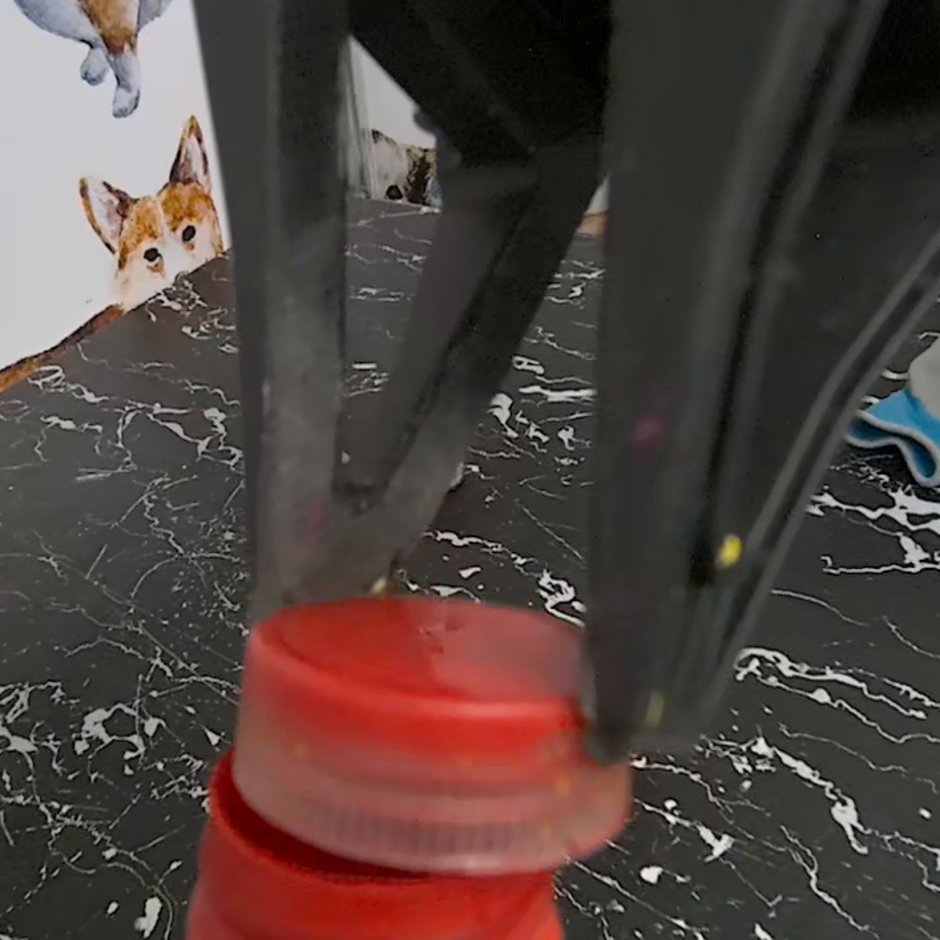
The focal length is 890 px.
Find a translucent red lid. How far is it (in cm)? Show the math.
Pixel: (414, 722)
Endpoints: (239, 723), (584, 743)
Size in pixels = √((584 − 239)² + (743 − 723)²) = 346 px
Physical size ≈ 2.7 cm
Distance = focal length × physical size / size in pixels = 890 × 2.7 / 346 = 6.9 cm
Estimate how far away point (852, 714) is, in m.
0.39
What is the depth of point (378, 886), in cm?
6.4
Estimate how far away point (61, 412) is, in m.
0.66
